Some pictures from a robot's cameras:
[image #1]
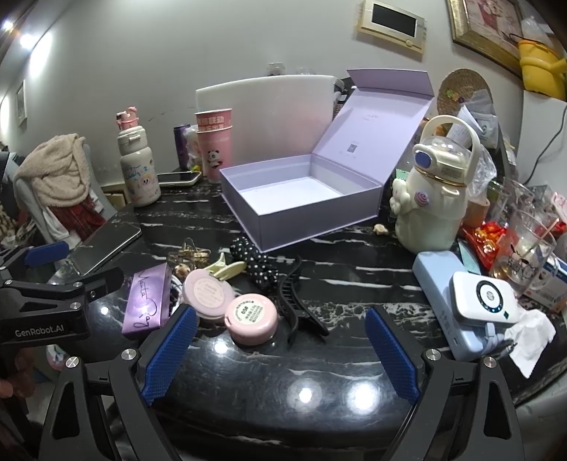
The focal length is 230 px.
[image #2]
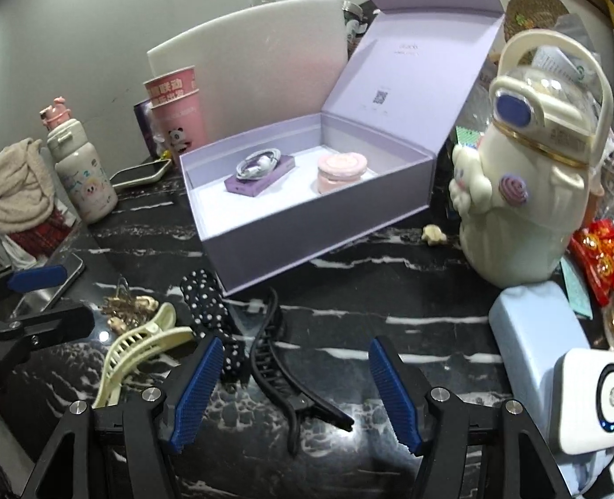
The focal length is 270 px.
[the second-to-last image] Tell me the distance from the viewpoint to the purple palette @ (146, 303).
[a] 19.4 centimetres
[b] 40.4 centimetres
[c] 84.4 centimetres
a
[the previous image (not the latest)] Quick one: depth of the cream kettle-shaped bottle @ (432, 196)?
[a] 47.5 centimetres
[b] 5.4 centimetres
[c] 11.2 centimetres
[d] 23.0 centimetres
d
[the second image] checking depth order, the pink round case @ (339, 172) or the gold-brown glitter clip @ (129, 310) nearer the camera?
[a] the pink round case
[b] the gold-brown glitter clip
b
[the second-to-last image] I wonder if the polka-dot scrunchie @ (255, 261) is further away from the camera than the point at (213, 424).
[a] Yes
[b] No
a
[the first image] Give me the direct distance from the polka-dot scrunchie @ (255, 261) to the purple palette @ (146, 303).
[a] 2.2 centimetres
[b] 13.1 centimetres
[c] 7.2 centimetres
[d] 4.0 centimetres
b
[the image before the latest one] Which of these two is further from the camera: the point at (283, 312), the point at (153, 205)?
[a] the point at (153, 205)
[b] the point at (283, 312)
a
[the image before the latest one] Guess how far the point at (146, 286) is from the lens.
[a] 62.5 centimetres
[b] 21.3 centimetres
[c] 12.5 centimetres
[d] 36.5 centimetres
b
